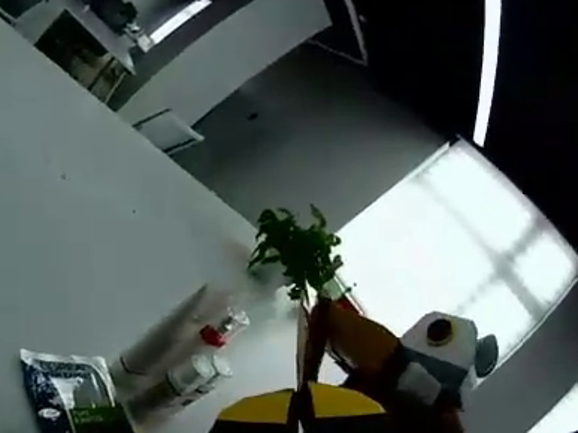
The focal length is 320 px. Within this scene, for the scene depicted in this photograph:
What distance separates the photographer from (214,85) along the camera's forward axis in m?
2.88

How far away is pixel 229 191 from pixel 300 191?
78.3 cm

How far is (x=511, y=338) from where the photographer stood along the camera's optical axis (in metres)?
1.95

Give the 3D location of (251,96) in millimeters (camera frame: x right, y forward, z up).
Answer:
(-462, 3718, 1501)

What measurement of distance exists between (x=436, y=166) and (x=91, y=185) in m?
2.84

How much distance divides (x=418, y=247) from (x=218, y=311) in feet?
8.20

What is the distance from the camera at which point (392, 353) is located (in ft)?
0.53

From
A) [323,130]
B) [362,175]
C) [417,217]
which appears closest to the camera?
[417,217]

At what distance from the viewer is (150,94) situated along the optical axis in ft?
8.38

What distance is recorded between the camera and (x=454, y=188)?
101.68 inches

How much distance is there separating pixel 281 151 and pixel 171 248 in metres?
2.69

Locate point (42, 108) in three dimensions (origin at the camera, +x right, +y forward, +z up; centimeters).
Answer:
(-56.5, 53.1, 26.3)

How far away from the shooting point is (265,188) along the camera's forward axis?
316.4 centimetres

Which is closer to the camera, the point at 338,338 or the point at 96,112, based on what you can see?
the point at 338,338

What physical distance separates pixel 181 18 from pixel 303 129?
11.496 ft

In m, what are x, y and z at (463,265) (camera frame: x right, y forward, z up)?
(1.459, 2.325, -0.382)

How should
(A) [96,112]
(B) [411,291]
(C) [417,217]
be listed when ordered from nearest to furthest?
(A) [96,112]
(B) [411,291]
(C) [417,217]

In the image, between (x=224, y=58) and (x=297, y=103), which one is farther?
(x=297, y=103)

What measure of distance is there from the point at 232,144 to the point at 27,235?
3322 mm

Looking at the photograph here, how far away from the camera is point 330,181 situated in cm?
298.0

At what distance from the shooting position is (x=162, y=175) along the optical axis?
1.02 metres

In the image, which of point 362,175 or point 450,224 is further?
point 362,175

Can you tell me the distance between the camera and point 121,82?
2.64 meters
